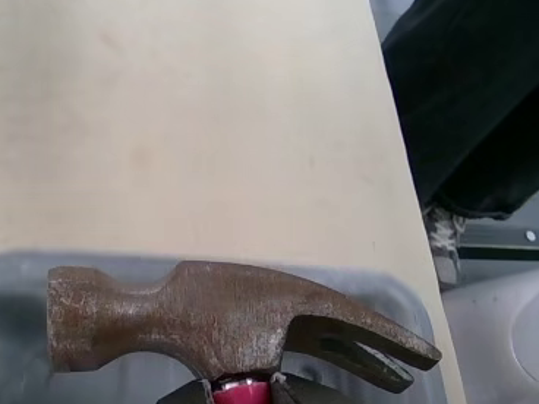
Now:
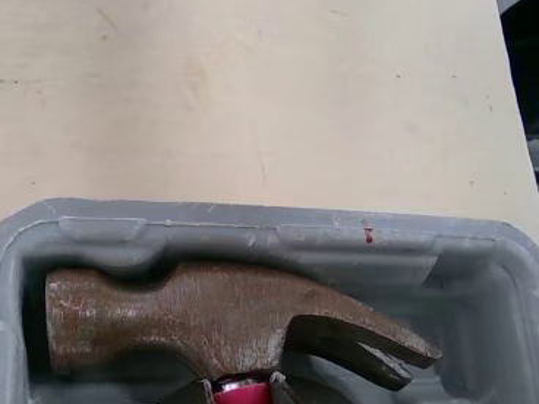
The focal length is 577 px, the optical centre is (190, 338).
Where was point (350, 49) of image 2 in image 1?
[272, 138]
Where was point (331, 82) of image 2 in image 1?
[255, 164]
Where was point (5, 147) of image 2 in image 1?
out of view
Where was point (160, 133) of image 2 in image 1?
[111, 203]
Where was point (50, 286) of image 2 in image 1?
moved
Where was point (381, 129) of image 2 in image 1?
[296, 201]
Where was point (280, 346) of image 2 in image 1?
on the gripper
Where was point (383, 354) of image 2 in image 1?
on the gripper
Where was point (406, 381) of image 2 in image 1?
on the gripper
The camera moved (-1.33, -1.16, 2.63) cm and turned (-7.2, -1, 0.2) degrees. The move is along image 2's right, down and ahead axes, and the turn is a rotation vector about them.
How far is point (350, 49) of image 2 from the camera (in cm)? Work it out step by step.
In image 1: (272, 138)
Lens distortion: small
With the camera's turn undone = (272, 138) rotated by (7.2, 1, -0.2) degrees = (286, 52)
Parallax in x = 286 - 350 = -64 px
Pixels from centre = 286 - 190 = 96 px
Depth = (focal length * move right - pixels from centre * move ahead) / parallax = (577 * (-1.33) - 96 * 2.63) / (-64) = (-767.41 - 252.48) / (-64) = -1019.89 / (-64) = 15.9 cm
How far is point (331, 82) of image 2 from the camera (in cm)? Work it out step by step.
In image 1: (255, 164)
Lens distortion: small
With the camera's turn undone = (255, 164) rotated by (7.2, 1, -0.2) degrees = (268, 81)
Parallax in x = 268 - 331 = -63 px
Pixels from centre = 268 - 190 = 78 px
Depth = (focal length * move right - pixels from centre * move ahead) / parallax = (577 * (-1.33) - 78 * 2.63) / (-63) = (-767.41 - 205.14) / (-63) = -972.55 / (-63) = 15.4 cm
